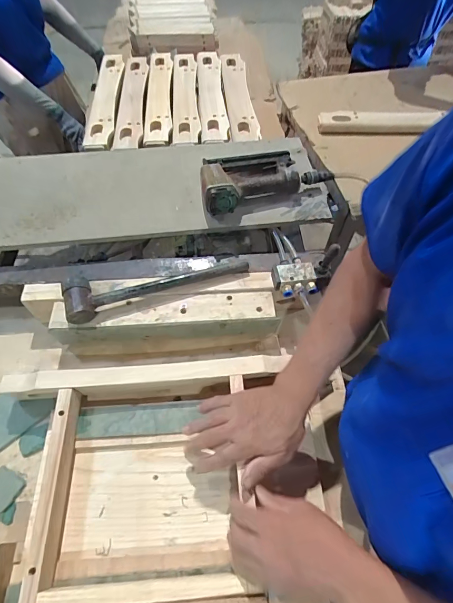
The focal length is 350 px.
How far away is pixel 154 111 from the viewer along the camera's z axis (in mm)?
980

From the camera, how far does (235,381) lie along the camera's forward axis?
0.563m

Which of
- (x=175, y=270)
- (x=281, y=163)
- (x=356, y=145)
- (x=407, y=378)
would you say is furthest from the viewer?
(x=356, y=145)

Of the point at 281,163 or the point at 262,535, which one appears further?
the point at 281,163

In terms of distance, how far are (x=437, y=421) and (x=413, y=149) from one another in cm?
25.1

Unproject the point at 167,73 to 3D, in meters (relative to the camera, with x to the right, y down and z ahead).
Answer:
(-0.180, -0.699, 1.073)

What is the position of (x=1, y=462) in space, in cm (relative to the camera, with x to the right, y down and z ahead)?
(-35.9, 25.7, 56.0)

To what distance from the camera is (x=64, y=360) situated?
2.171 feet

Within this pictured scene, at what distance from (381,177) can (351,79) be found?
1053mm

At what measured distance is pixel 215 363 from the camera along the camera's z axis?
57.9 centimetres

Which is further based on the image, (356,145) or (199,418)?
(356,145)

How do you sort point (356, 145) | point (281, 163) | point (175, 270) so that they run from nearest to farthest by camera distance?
point (175, 270), point (281, 163), point (356, 145)

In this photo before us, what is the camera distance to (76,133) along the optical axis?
1.099m

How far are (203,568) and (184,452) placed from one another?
149 mm

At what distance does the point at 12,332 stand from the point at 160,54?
3.180ft

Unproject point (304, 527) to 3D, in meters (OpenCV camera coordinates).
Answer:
(0.089, 0.256, 0.397)

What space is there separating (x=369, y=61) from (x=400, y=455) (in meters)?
1.544

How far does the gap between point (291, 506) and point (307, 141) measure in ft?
3.232

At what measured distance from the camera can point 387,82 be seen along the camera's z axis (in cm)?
120.7

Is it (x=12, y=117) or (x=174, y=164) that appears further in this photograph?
(x=12, y=117)

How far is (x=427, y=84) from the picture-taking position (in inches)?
47.13

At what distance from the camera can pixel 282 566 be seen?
37.7 centimetres

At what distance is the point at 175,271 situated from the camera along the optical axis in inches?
26.26
